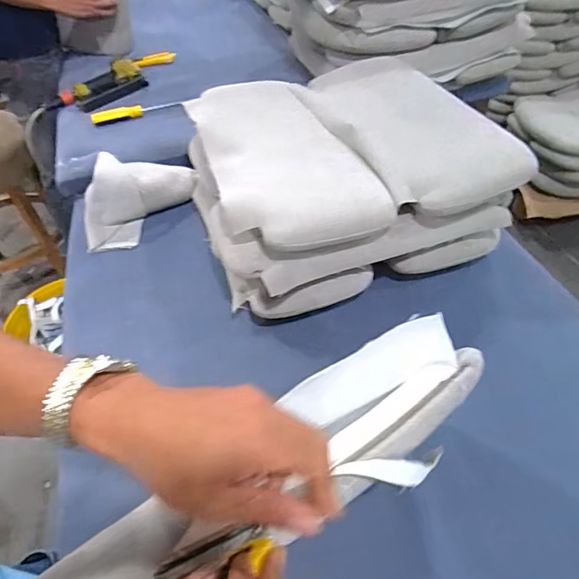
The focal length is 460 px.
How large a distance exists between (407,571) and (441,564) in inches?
1.36

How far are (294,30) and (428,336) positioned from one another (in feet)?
3.681

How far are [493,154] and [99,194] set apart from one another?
2.105 feet

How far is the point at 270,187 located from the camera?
63.0 centimetres

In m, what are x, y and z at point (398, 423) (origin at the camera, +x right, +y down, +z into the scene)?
(0.090, 0.111, 0.383)

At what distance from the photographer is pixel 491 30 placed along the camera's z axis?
0.971m

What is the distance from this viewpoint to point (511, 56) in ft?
3.335

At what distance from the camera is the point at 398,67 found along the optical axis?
85.3 cm

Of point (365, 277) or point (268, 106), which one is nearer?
point (365, 277)

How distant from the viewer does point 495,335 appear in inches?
25.89

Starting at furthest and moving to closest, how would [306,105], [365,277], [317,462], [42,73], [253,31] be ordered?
[253,31] > [42,73] > [306,105] > [365,277] > [317,462]

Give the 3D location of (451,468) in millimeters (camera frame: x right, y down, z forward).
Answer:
(176, 194, 501)

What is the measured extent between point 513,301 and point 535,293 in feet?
0.132

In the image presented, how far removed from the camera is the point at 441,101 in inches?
29.63

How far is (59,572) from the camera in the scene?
312 mm

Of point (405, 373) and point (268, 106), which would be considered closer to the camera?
point (405, 373)

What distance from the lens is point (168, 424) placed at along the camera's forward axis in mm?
257

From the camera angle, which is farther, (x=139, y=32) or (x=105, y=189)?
(x=139, y=32)

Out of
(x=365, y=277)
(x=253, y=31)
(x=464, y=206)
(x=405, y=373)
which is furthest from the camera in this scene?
(x=253, y=31)

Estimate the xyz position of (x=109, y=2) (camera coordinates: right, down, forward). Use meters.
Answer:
(-0.484, -0.769, 1.239)

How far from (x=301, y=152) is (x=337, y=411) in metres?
0.434

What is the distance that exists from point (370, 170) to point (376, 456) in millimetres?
440

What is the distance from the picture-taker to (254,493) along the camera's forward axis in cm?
26.1
